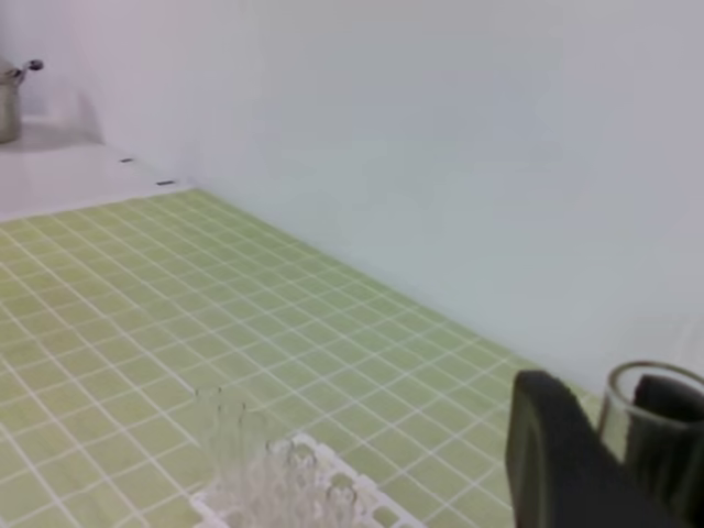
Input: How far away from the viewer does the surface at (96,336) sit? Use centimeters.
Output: Around 71.5 cm
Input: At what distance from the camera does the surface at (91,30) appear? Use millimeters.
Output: Around 1316 mm
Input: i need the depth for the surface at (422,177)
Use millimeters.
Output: Around 832 mm
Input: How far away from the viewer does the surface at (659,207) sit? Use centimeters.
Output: Around 64.0 cm
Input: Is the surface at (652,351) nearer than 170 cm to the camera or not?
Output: Yes
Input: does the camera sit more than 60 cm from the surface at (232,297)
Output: Yes
